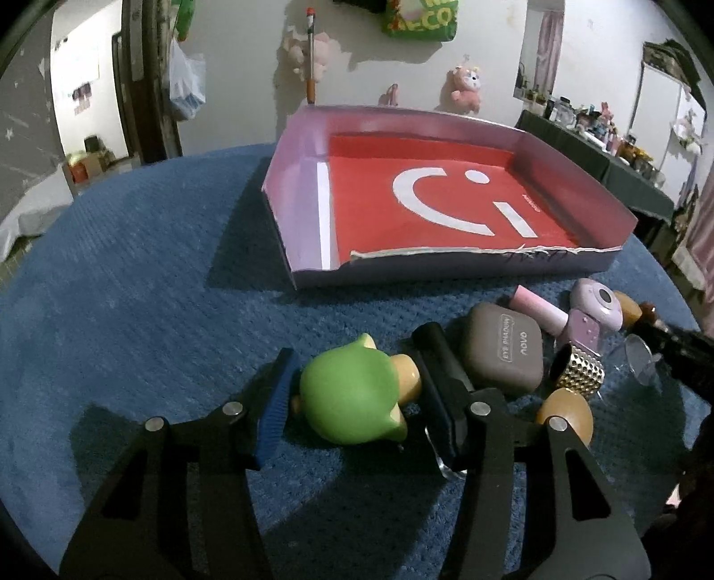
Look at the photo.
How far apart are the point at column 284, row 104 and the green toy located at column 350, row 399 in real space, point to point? Approximately 1.349 m.
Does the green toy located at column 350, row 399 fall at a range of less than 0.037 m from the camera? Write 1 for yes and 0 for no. 0
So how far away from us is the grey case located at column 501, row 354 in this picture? 0.118 m from the camera.
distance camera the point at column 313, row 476 0.094 m, roughly.
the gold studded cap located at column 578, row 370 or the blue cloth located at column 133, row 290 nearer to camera The gold studded cap is closer to the camera.
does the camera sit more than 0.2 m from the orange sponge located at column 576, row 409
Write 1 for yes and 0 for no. 0
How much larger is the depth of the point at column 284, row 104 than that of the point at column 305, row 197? Something like 0.818 m.
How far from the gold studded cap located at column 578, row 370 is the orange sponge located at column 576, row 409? Just about 0.021 m.
